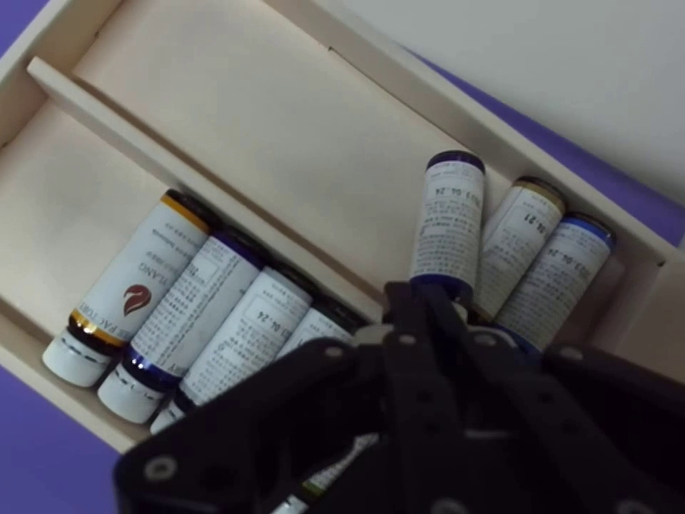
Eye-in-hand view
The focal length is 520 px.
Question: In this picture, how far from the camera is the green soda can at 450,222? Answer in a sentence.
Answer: I can't see the green soda can here.

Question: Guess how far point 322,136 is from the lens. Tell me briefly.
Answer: 22.4 centimetres.

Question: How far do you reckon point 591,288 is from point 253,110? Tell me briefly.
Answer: Straight line: 16.5 centimetres.

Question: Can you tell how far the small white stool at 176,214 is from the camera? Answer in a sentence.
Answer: There isn't a small white stool in this view.

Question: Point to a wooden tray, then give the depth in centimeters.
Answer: 205,121, 21.8 centimetres

